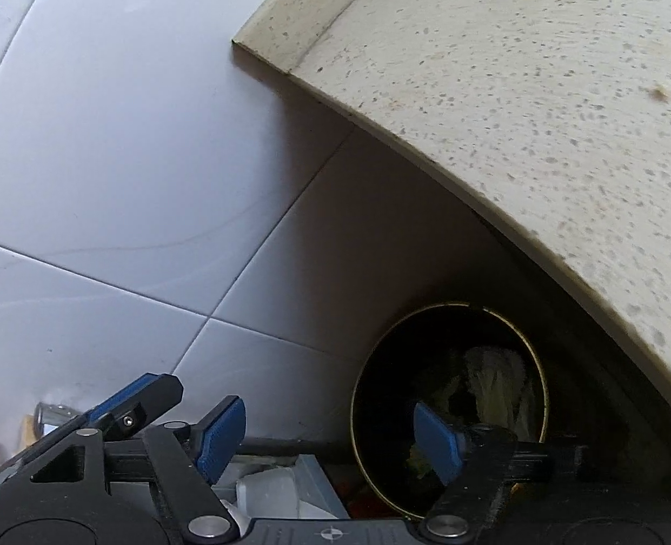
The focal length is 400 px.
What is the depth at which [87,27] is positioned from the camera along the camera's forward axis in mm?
174

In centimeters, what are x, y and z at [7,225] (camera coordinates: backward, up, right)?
(-21.6, 4.1, -23.2)

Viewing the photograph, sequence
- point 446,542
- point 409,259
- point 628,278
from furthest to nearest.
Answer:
point 409,259 → point 628,278 → point 446,542

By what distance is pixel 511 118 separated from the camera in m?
0.112

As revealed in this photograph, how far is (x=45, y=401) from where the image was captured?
0.313 meters

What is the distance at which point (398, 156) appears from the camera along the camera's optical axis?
0.323 meters

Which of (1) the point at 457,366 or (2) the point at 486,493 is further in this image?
(1) the point at 457,366

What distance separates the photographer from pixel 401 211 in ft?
1.182

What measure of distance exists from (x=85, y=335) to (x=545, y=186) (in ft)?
1.137

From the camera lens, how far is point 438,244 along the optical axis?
16.00 inches

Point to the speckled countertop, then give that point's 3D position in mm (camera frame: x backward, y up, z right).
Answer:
(576, 111), at (-97, 49, 70)

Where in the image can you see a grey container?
[289, 484]

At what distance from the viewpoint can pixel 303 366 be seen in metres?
0.440

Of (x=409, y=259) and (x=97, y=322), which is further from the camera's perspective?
(x=409, y=259)

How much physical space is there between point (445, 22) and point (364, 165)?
0.172m

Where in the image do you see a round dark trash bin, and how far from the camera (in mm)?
[370, 381], 454 mm

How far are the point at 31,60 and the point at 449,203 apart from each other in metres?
0.364

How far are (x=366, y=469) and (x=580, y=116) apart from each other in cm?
41.2

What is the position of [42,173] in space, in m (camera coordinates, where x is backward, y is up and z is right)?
(-0.213, 0.072, -0.193)

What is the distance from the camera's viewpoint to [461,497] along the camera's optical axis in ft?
0.199
